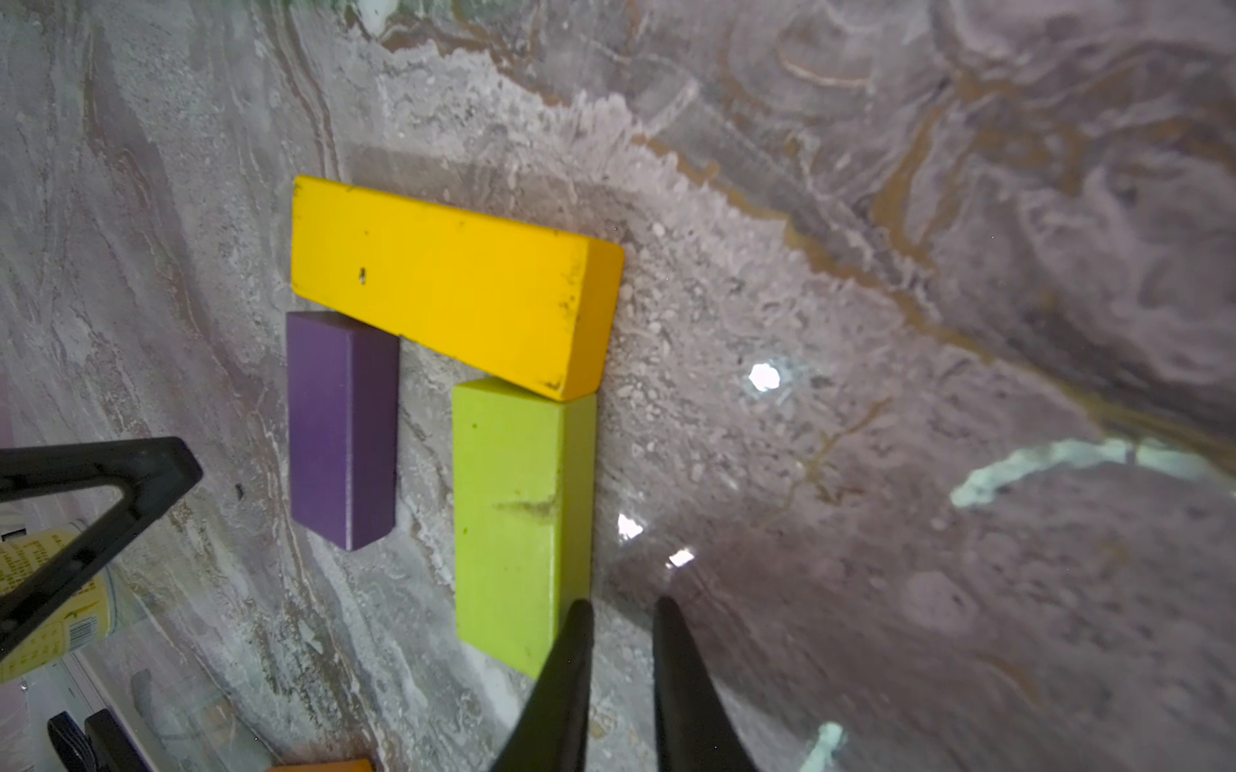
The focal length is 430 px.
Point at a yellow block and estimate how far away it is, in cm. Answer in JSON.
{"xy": [499, 291], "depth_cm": 8.7}
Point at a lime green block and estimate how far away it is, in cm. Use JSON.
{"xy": [525, 438], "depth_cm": 8.9}
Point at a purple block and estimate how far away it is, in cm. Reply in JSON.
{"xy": [341, 355], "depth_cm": 11.3}
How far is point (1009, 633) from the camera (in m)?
0.070
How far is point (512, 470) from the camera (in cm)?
9.2
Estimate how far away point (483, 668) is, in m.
0.127
